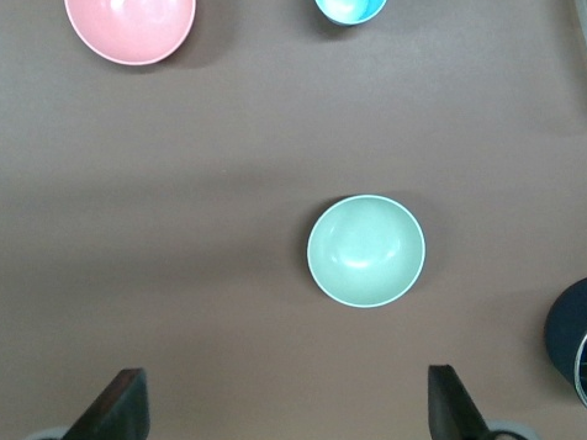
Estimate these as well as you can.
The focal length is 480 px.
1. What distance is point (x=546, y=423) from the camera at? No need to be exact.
About 0.65 meters.
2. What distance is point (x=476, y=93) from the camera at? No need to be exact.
About 0.55 meters.
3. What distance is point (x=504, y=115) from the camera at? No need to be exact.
About 0.55 meters.
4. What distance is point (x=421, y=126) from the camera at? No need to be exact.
About 0.56 meters.
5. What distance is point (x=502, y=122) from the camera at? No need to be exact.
About 0.55 meters.
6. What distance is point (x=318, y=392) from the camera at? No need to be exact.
About 0.65 meters.
